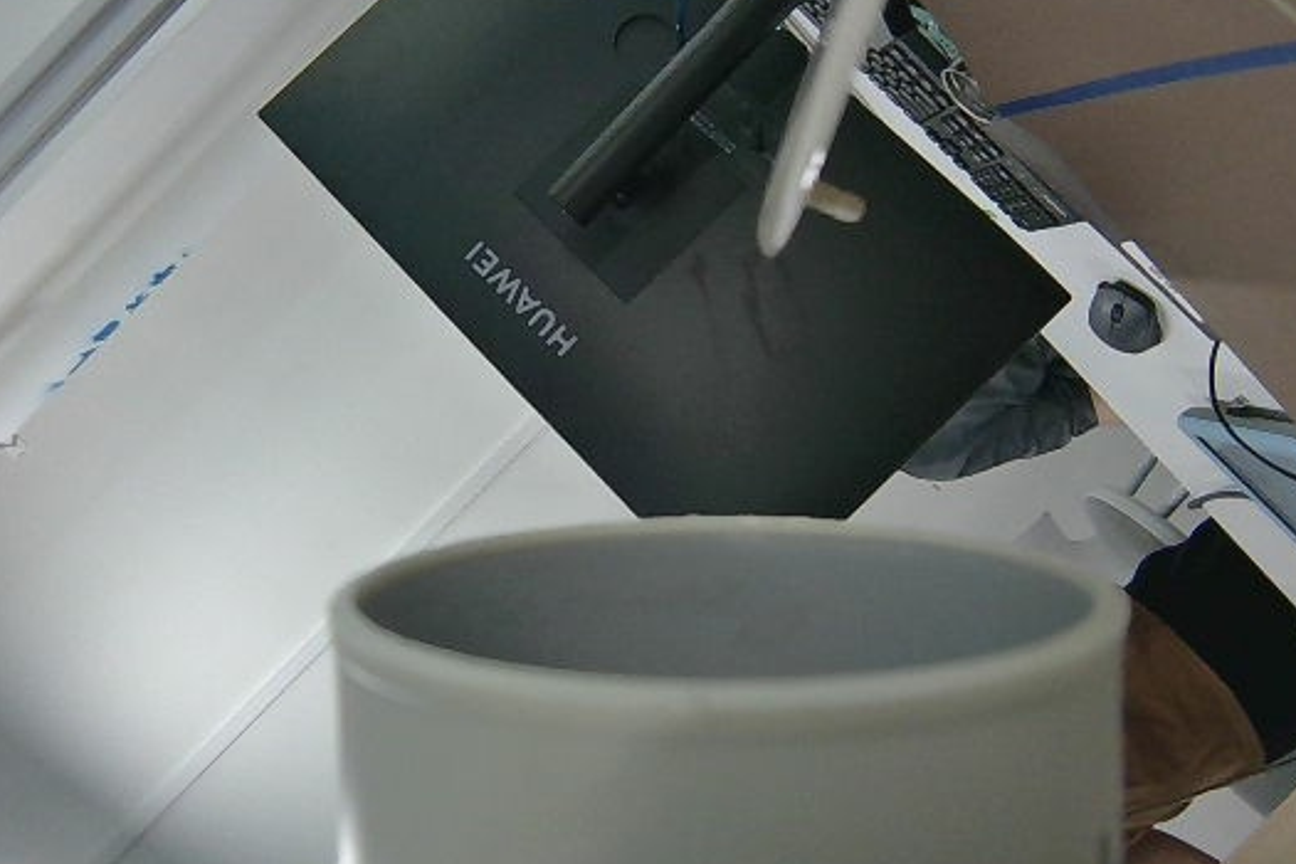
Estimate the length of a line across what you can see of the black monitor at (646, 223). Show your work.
Actual size: about 29.9 cm
Edge pixels: (498, 369), (798, 75)
Size in pixels = sqrt((798 - 498)^2 + (369 - 75)^2) = 420 px
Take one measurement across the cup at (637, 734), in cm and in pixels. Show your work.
Actual size: about 7.6 cm
Edge pixels: (341, 734), (1119, 734)
Size in pixels = 1119 - 341 = 778 px
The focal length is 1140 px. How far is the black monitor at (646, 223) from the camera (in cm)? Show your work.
Distance from the camera = focal length * actual size / size in pixels = 1140 * 29.9 / 420 = 81.2 cm
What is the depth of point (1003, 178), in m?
1.044
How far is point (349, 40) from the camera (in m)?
0.883
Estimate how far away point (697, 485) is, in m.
0.774
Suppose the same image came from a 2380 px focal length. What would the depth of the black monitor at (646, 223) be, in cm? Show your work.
Distance from the camera = focal length * actual size / size in pixels = 2380 * 29.9 / 420 = 169.4 cm
